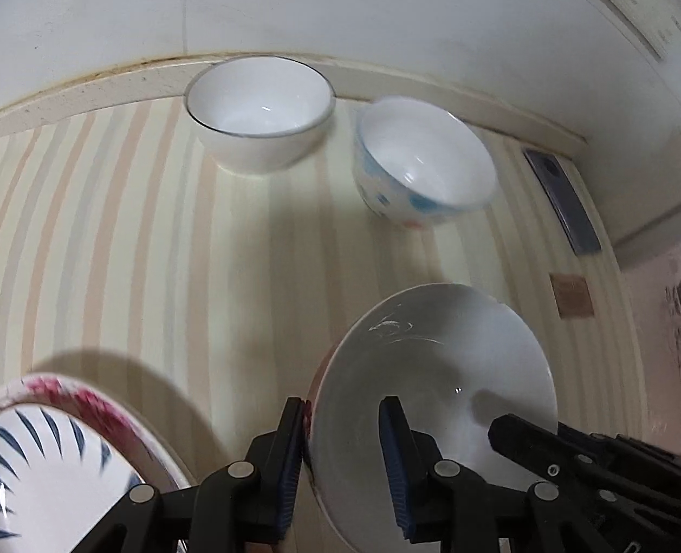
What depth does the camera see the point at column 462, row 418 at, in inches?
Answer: The point at column 462, row 418 sits 5.7 in from the camera.
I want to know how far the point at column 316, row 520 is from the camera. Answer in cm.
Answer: The z-distance from the camera to the point at column 316, row 520 is 18.1 cm.
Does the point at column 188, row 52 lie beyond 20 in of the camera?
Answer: no
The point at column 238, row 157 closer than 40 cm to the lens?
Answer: yes
